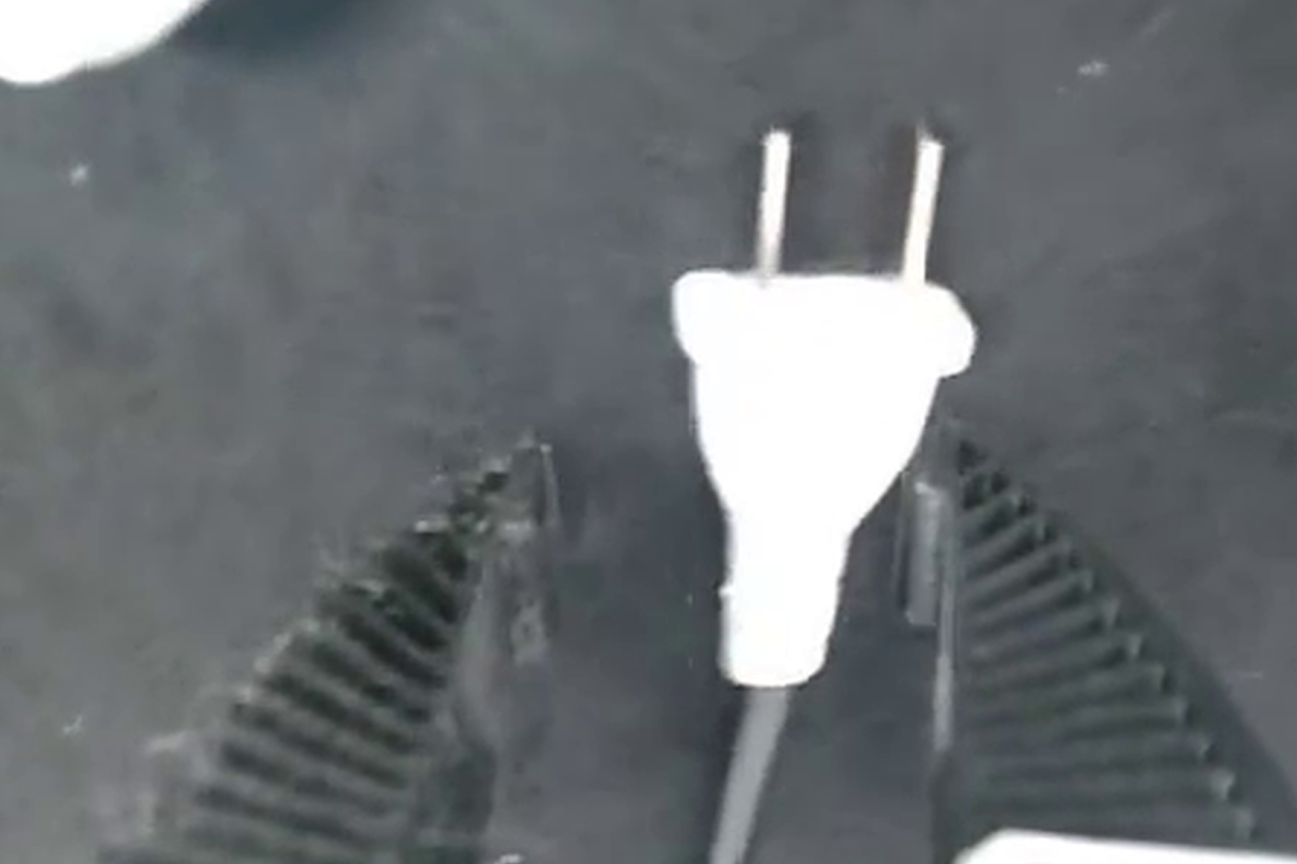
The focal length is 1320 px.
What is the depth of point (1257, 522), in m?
0.136
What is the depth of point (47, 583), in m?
0.120
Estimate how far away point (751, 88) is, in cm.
11.1
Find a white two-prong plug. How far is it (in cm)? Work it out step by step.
Location: (818, 368)
Opposite edges: (697, 420), (933, 387)
Apparent size = sqrt((933 - 697)^2 + (420 - 387)^2) = 238 px
Real size ≈ 2.1 cm
Distance = focal length * real size / apparent size = 1320 * 2.1 / 238 = 11.6 cm
